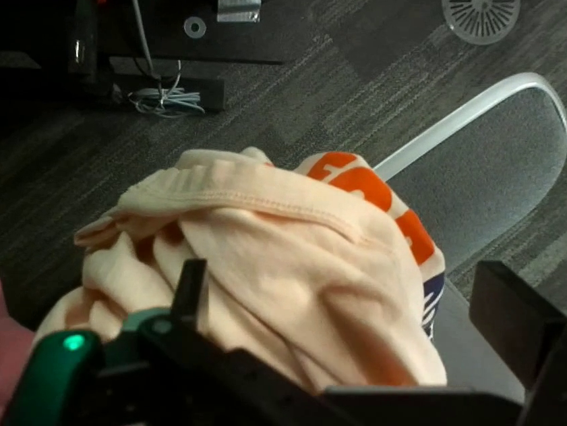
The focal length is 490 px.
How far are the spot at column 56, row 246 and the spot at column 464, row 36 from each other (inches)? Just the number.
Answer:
47.7
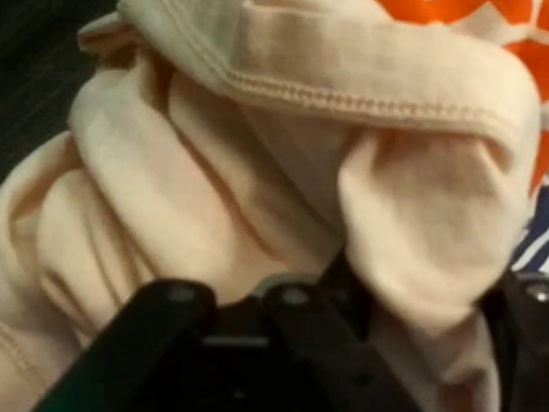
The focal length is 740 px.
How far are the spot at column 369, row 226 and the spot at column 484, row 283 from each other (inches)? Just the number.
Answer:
0.9
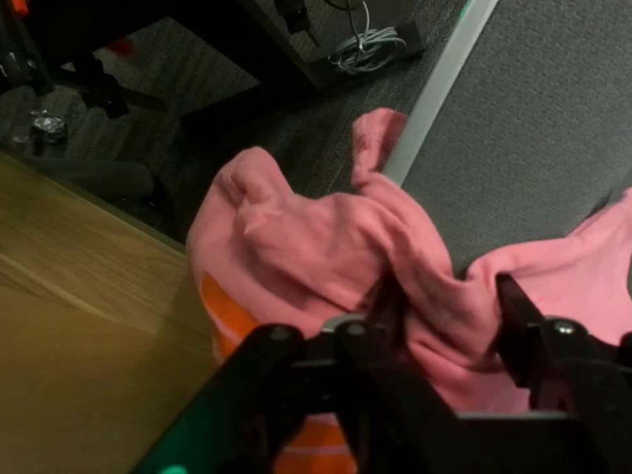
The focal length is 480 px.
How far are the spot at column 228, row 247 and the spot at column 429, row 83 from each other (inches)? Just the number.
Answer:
3.8
